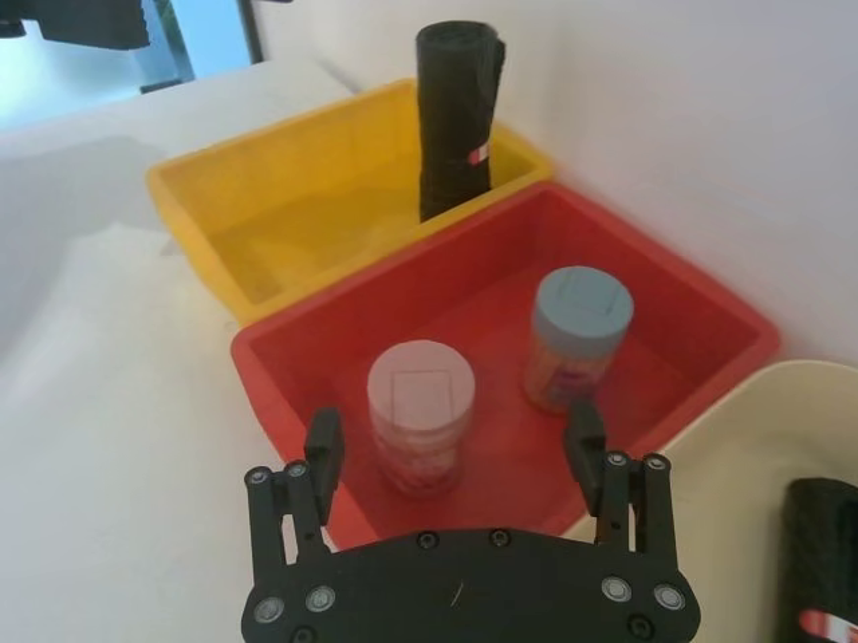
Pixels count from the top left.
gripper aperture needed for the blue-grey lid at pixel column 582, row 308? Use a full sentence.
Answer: To grasp the blue-grey lid at pixel column 582, row 308, the gripper must open about 46 millimeters.
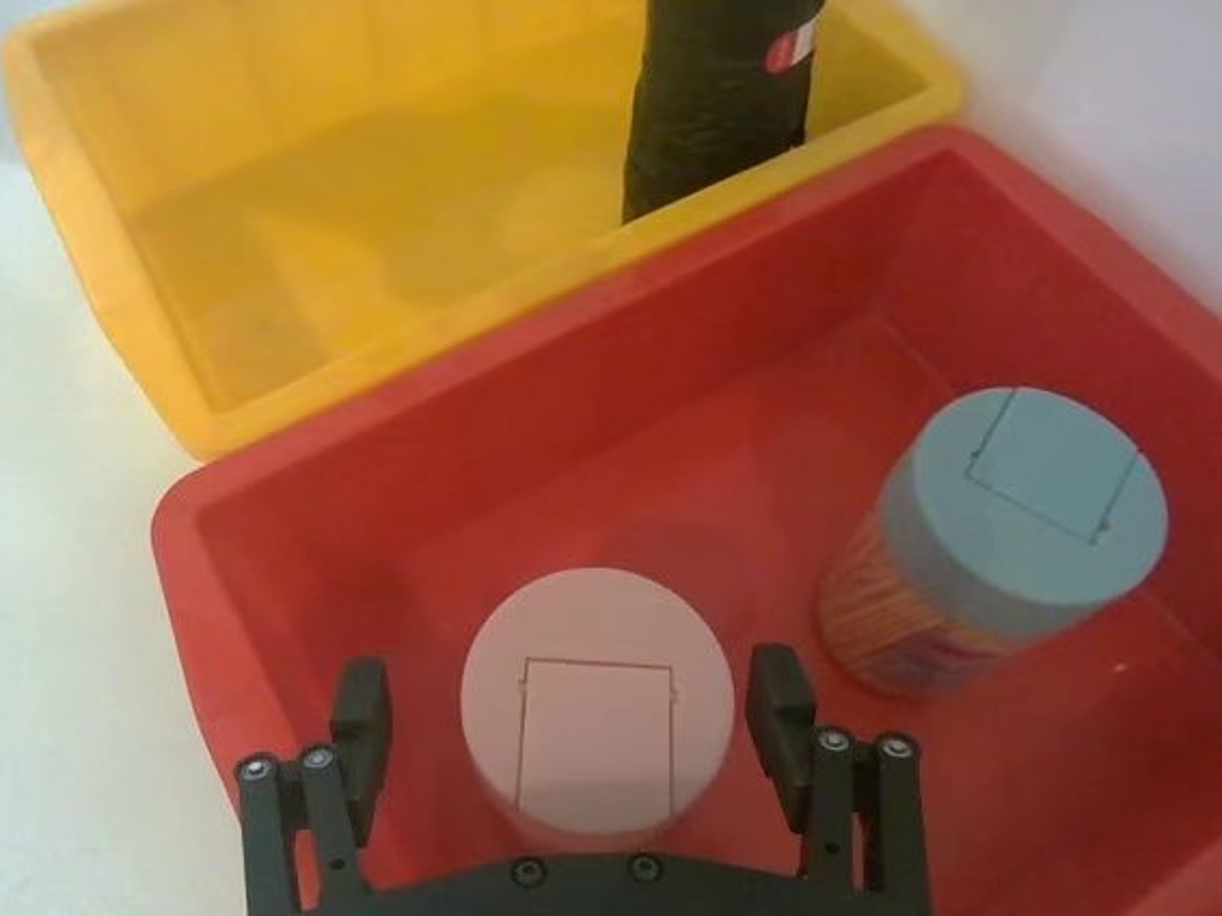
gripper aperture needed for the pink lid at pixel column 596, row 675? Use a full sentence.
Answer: To grasp the pink lid at pixel column 596, row 675, the gripper must open about 48 millimeters.
